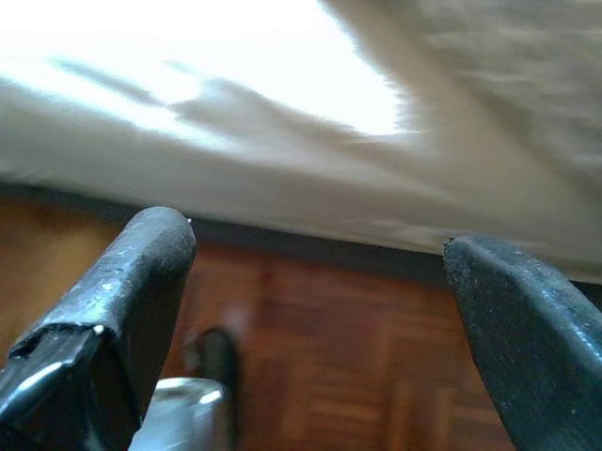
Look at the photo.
Which is at less depth: pixel column 150, row 165 or pixel column 404, row 119? -> pixel column 404, row 119
How far is pixel column 323, row 88 from me, looking through this camera (cm)? -> ~25.8 cm
Which is the more distant of pixel column 461, row 306 and pixel column 123, row 266? -> pixel column 461, row 306
Estimate the true distance between pixel column 323, row 88 and pixel column 172, row 155. Measure in cm. -> ~12.3 cm
How far away does pixel column 172, row 155 sit from the point where this was shot (cm)? -> ~28.6 cm
distance camera pixel column 369, row 177
Measure in cm. -> ~28.5 cm
Determine the distance from pixel column 461, row 306 to pixel column 369, row 177. Measure in cm. -> ~20.4 cm
